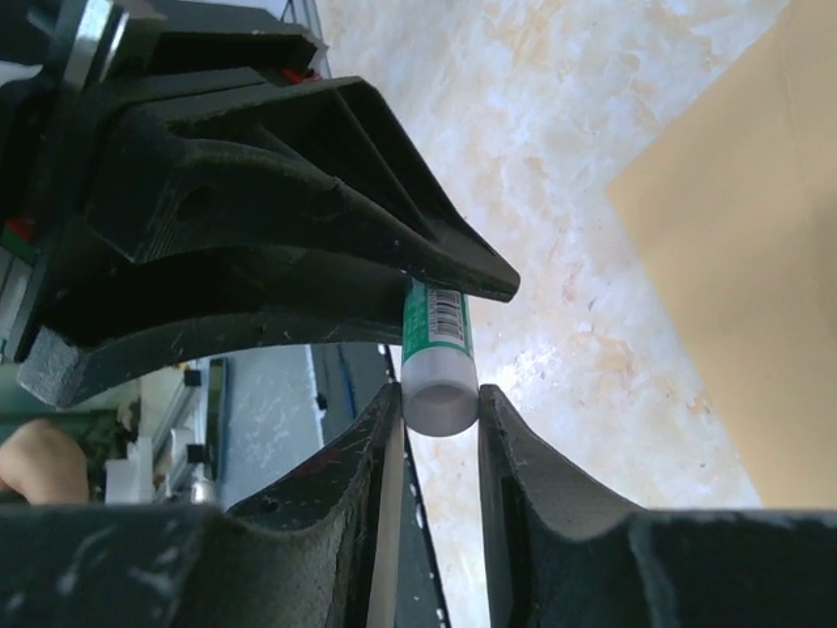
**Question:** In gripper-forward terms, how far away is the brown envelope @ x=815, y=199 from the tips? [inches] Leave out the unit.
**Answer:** 2.8

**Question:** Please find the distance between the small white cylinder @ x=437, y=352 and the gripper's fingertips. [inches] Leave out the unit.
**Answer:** 0.6

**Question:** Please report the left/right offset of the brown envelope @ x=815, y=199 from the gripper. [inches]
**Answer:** 4.9 to the right

